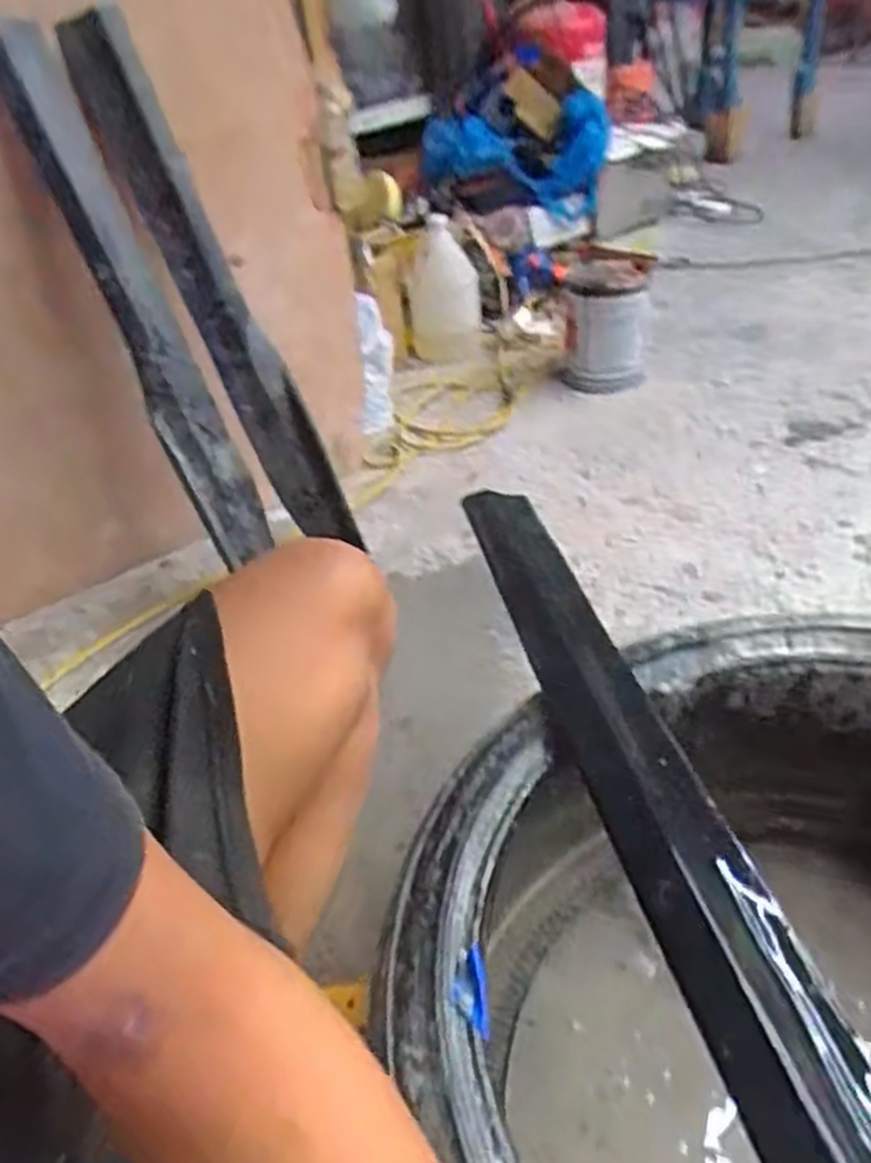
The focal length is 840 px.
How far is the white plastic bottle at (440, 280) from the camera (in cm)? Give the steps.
Opposite edges: (436, 214), (450, 363)
True size ≈ 31.9 cm
Size in pixels = √((450 - 436)² + (363 - 214)²) = 150 px
Distance = focal length × true size / size in pixels = 840 × 31.9 / 150 = 178.6 cm
